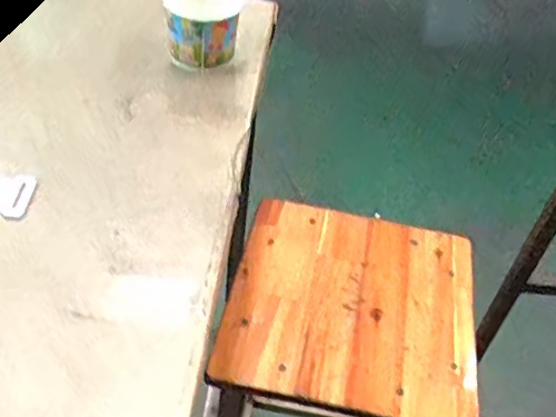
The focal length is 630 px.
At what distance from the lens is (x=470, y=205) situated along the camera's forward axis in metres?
1.118

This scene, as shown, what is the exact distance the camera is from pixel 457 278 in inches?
30.95

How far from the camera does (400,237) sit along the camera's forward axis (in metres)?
0.832

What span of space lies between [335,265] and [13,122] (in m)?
0.399

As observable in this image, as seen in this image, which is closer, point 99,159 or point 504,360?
point 99,159

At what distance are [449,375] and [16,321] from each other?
1.469 ft

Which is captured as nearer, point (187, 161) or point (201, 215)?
point (201, 215)

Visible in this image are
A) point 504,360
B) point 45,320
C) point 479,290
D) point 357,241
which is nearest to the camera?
point 45,320

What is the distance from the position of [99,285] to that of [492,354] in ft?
4.023

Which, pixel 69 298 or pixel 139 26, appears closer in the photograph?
pixel 69 298

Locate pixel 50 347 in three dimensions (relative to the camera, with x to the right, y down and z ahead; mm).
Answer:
(-172, 105, 478)

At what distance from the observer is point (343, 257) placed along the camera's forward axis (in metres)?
0.800

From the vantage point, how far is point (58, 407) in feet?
1.460

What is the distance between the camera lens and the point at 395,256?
0.802m

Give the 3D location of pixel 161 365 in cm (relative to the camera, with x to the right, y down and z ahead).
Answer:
(-8.8, 11.8, 47.5)

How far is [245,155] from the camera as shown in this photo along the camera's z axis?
67.0cm

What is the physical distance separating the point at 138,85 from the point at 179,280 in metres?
0.300

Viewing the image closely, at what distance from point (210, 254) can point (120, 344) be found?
0.114 meters

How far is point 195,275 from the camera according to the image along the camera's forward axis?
1.788 feet

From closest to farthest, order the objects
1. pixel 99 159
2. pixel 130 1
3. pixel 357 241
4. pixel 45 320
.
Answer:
pixel 45 320 → pixel 99 159 → pixel 357 241 → pixel 130 1

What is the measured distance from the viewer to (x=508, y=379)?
60.26 inches

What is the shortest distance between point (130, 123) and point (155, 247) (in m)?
0.189

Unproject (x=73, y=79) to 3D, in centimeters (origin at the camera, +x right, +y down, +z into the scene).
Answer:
(-23.3, -14.7, 74.2)
